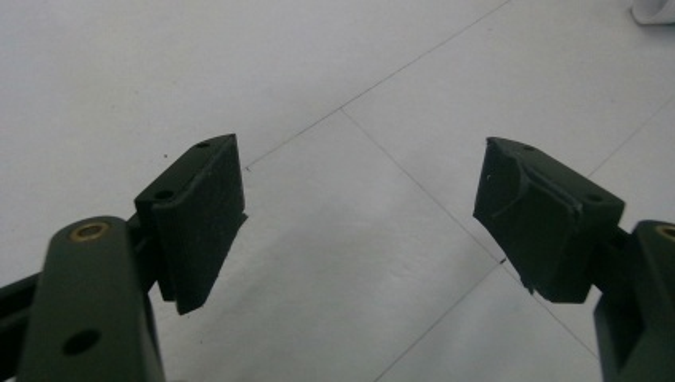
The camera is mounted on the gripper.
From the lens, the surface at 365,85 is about 16.6 cm away.
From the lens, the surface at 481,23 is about 18.4 cm away.
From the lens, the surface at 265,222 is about 13.4 cm away.
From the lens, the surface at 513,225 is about 9.2 cm away.
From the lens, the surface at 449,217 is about 13.4 cm away.
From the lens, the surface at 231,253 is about 12.9 cm away.
